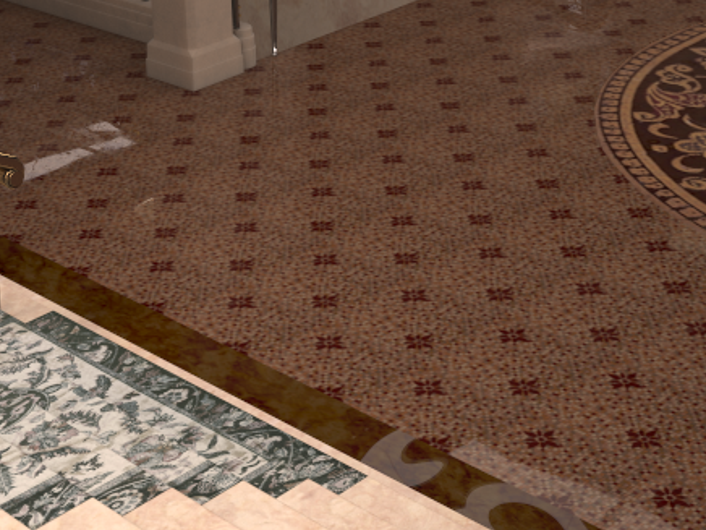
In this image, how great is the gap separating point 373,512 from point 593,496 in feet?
2.82

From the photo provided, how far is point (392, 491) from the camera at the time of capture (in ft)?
16.3

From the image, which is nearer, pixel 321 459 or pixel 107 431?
pixel 107 431

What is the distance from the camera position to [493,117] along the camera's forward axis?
8476 millimetres

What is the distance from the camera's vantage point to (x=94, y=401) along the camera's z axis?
4.91m

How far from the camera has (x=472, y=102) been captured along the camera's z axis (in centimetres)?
869

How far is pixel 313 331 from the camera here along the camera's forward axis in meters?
6.25

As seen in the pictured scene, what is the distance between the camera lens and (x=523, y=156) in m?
7.96

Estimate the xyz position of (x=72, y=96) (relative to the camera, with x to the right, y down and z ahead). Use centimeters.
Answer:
(-176, -106, 887)

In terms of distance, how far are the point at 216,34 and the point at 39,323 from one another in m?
3.43

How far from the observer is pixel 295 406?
5722 millimetres

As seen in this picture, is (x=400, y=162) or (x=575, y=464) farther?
(x=400, y=162)

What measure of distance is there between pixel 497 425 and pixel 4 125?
4.14 metres

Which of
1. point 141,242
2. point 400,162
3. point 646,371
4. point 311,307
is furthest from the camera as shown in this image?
point 400,162

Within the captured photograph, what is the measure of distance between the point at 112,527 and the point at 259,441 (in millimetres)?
1393

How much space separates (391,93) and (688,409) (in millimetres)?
3667

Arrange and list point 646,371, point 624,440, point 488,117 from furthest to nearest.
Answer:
point 488,117, point 646,371, point 624,440

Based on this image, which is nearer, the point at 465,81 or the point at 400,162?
the point at 400,162

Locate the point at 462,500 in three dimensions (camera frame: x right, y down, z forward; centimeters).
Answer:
(39, 84, 518)

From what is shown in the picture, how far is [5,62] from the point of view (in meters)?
9.47

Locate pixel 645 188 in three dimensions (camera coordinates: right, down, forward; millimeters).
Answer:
(1480, -384, 7593)

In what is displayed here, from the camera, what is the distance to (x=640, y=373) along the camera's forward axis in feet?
19.6

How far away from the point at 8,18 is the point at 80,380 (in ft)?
18.7
